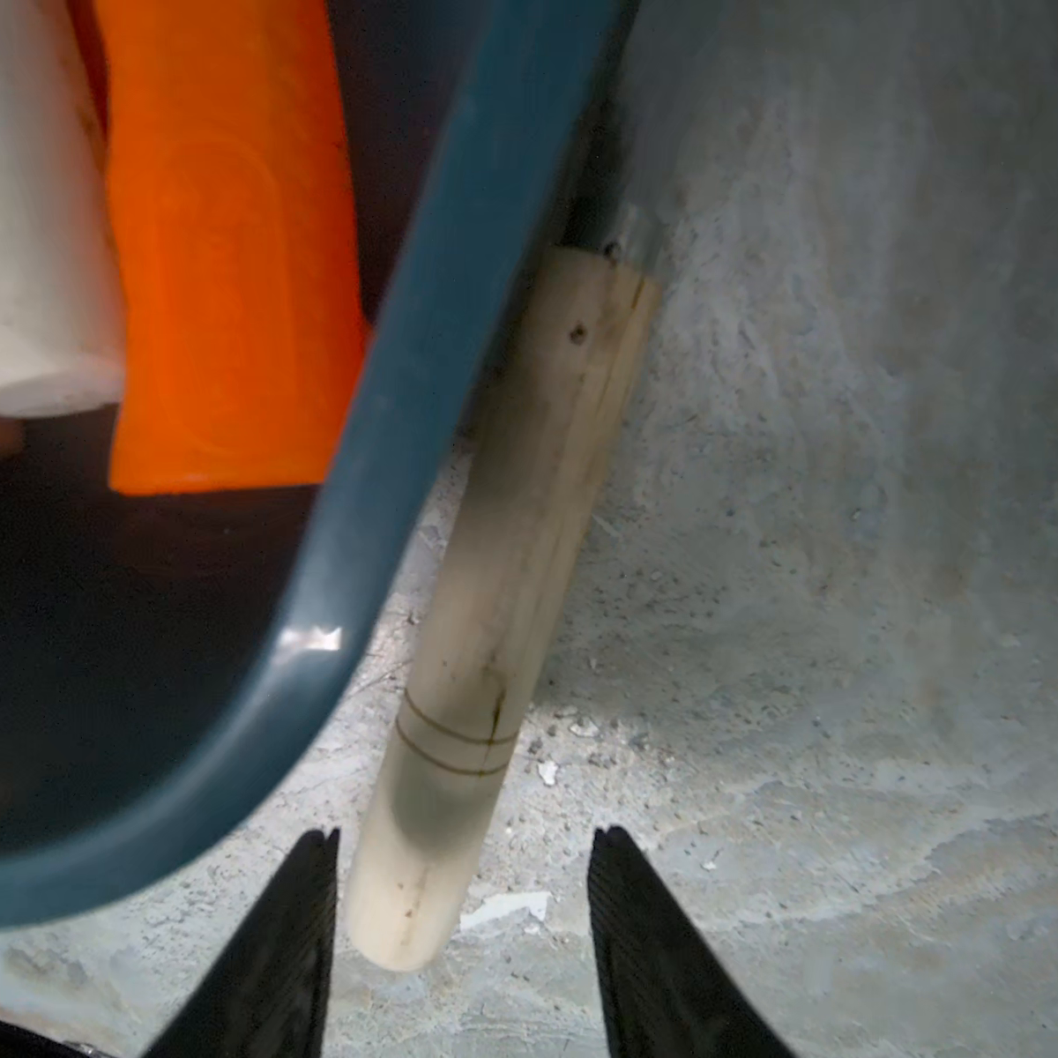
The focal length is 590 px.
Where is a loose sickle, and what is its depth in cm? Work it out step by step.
Location: (506, 567)
Endpoints: (376, 963), (603, 254)
Size in the image = sqrt((603 - 376)**2 + (963 - 254)**2) = 744 px
Physical size ~ 12.4 cm
Distance = focal length * physical size / size in the image = 590 * 12.4 / 744 = 9.8 cm
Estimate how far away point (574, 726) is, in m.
0.127
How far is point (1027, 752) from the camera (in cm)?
12.0
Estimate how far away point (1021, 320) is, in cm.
10.5
